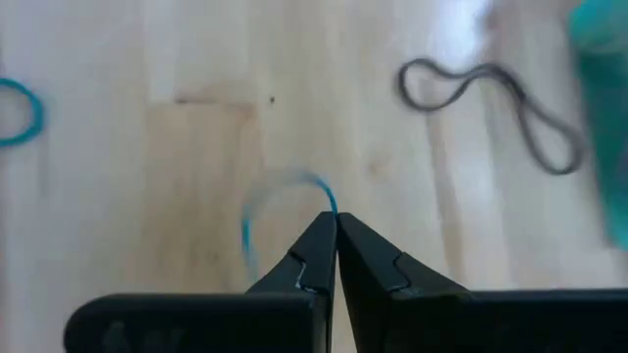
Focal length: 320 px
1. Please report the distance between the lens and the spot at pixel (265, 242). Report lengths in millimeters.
136 millimeters
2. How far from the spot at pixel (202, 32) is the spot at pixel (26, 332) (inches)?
5.1 inches
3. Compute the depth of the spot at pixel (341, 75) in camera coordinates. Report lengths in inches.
6.2 inches
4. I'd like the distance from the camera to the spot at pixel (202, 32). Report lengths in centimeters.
13.9 centimeters
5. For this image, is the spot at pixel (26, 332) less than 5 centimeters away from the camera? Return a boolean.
false
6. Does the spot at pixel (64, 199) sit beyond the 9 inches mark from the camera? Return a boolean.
false
